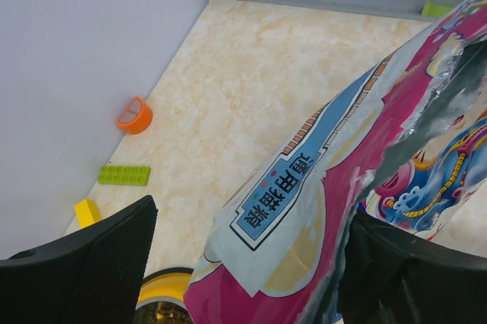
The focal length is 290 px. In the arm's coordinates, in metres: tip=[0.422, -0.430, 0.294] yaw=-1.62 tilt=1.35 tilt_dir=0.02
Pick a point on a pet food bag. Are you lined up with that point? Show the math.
Pet food bag: at (439, 89)
Spot straight below the gripper: (300, 265)
Error right in the picture ≈ 0.089 m
Error up in the picture ≈ 0.023 m
Picture right, in the arm's axes = (cos(yaw), sin(yaw)) = (cos(-1.62), sin(-1.62)) = (-0.049, -0.999)
Picture up, in the arm's axes = (-sin(yaw), cos(yaw)) = (0.999, -0.049)
Move = error right × picture right + error up × picture up = 0.089 × (-0.049, -0.999) + 0.023 × (0.999, -0.049) = (0.019, -0.090) m
Goal = tip + move = (0.422, -0.430) + (0.019, -0.090) = (0.441, -0.520) m
Distance to move = √(0.019² + (-0.090)²) = 0.092 m
Lined up (within 0.02 m)? 0.092 ≥ 0.02, so no
